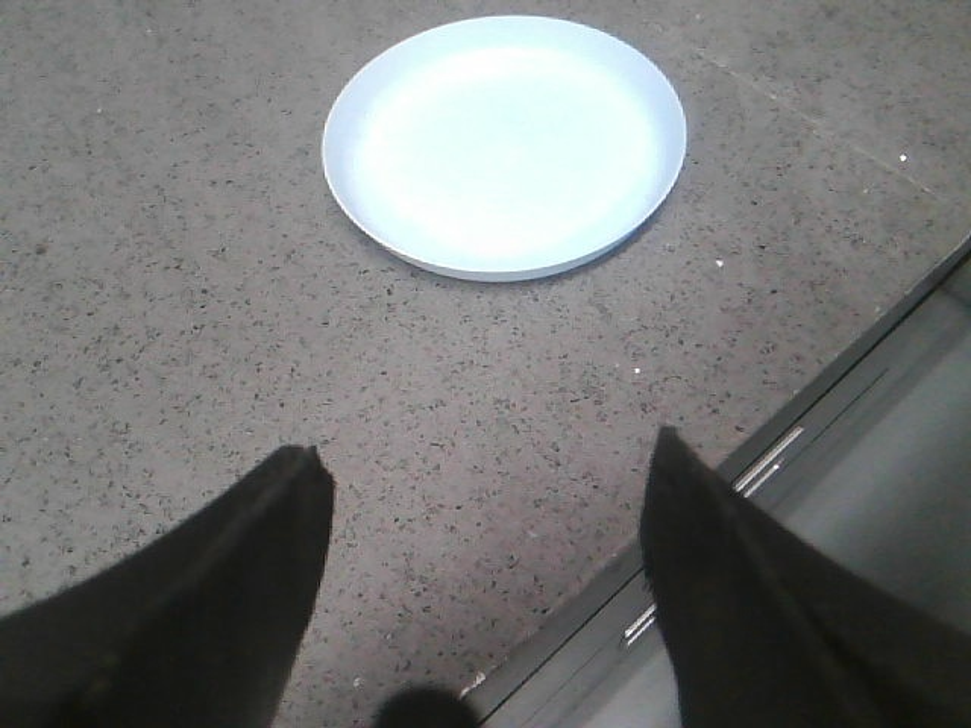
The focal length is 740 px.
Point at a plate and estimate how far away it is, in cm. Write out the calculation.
Pixel: (501, 147)
Opposite edges: (322, 148), (685, 148)
Size in the image = 685 − 322 = 363 px
True size ≈ 18.1 cm
Depth = focal length × true size ÷ size in the image = 740 × 18.1 ÷ 363 = 36.9 cm
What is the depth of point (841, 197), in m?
0.366
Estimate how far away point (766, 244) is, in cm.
35.3
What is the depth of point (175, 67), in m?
0.457
